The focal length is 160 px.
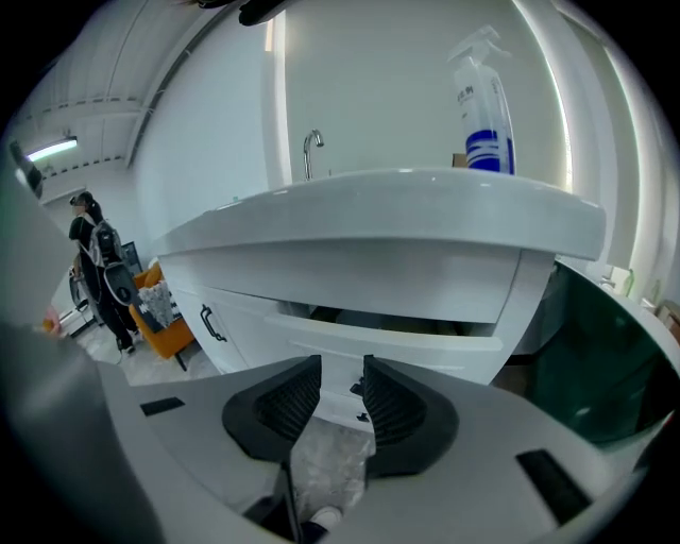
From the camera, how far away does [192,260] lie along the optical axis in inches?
11.20

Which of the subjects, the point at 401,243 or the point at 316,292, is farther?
the point at 316,292

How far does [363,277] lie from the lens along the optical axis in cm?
16.5

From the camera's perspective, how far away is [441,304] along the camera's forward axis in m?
0.148

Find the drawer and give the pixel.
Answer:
(381, 334)

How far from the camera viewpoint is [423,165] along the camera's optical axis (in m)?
0.568

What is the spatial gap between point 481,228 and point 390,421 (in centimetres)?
13.2

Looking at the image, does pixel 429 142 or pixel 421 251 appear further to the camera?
pixel 429 142

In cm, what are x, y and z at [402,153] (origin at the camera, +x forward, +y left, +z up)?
(57.4, -27.7, 53.8)

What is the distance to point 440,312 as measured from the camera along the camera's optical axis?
0.500ft

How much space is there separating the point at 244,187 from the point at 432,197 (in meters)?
0.918

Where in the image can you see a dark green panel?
(601, 361)

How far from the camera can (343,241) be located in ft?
0.504

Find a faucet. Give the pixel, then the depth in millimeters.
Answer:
(307, 156), 484 millimeters

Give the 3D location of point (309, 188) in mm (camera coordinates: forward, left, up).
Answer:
(111, 22, 66)

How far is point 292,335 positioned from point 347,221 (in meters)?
0.169

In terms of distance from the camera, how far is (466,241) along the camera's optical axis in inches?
3.54

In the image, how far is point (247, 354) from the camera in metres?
0.388

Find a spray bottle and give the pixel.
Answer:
(483, 107)

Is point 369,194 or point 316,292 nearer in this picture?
point 369,194

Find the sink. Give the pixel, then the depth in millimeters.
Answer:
[404,202], 94 millimeters

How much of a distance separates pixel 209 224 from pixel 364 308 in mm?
222
